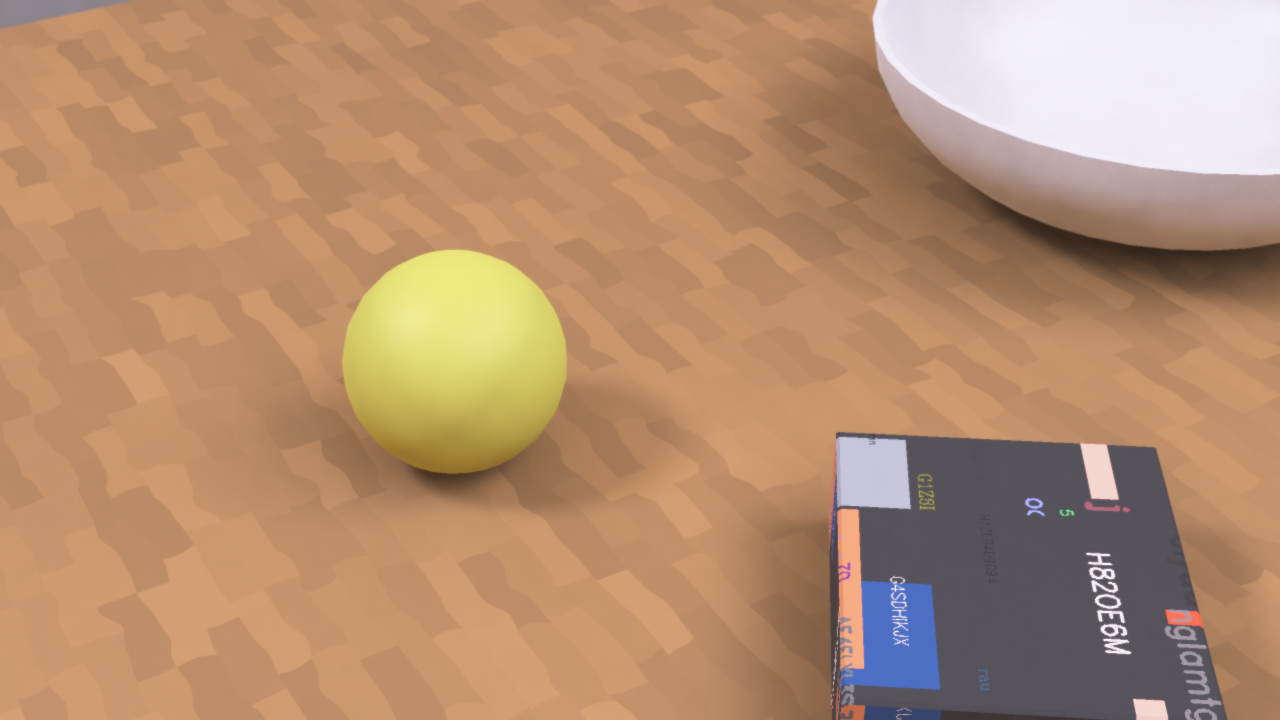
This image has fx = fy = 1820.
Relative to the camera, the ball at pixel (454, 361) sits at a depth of 17 inches.
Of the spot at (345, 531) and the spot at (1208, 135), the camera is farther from the spot at (1208, 135).
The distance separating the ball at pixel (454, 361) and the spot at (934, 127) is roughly 7 inches.
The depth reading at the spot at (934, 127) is 21 inches.
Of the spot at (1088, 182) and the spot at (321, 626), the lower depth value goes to the spot at (321, 626).
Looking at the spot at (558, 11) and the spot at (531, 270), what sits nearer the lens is the spot at (531, 270).
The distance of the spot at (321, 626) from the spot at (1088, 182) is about 10 inches.
